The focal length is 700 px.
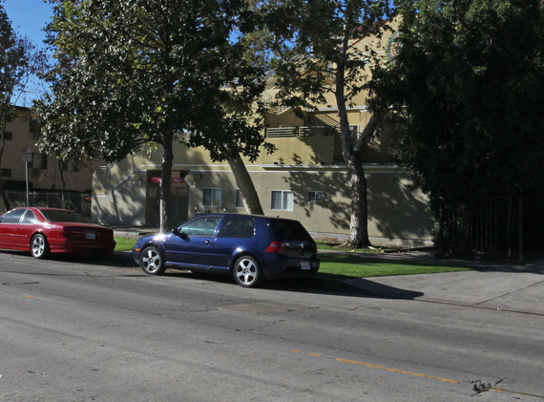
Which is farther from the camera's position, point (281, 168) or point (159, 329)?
point (281, 168)

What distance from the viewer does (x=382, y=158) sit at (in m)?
27.7

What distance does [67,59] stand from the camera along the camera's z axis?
71.0 feet

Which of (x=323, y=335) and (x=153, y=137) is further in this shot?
(x=153, y=137)

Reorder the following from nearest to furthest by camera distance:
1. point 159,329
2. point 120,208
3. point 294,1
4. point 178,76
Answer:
1. point 159,329
2. point 178,76
3. point 294,1
4. point 120,208

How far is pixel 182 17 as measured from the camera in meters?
18.9

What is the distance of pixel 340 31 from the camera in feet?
73.0

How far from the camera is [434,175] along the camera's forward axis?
21.0 meters

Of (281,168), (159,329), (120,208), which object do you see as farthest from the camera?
(120,208)

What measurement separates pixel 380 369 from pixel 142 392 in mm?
2658

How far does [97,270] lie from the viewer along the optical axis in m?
16.9

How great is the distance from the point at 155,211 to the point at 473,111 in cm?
1845

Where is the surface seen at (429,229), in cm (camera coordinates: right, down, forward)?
(548, 95, 2505)

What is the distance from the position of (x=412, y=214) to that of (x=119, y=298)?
15526 millimetres

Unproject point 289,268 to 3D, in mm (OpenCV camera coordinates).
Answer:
(346, 1363, 14578)

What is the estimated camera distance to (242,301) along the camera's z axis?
41.4ft

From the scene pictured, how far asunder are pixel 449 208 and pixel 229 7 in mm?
8959

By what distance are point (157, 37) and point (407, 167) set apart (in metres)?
10.0

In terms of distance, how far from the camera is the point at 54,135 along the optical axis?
20151 mm

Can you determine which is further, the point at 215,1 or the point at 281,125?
the point at 281,125

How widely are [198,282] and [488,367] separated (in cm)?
852

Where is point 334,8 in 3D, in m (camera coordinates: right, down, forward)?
(2.01, -6.22, 22.30)

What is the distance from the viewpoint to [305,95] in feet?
77.0
